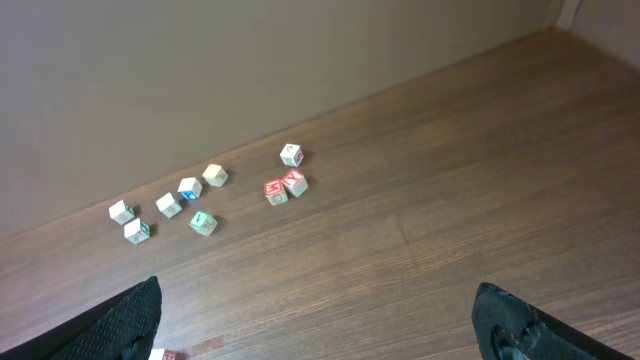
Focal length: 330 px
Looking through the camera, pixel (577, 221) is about 41.8 centimeters away.
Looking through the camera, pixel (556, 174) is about 46.5 centimeters away.
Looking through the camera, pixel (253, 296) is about 47.1 centimeters away.
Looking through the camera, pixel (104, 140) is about 60.2 centimeters away.
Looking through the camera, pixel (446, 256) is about 43.5 centimeters away.
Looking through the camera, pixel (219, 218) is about 58.1 centimeters away.
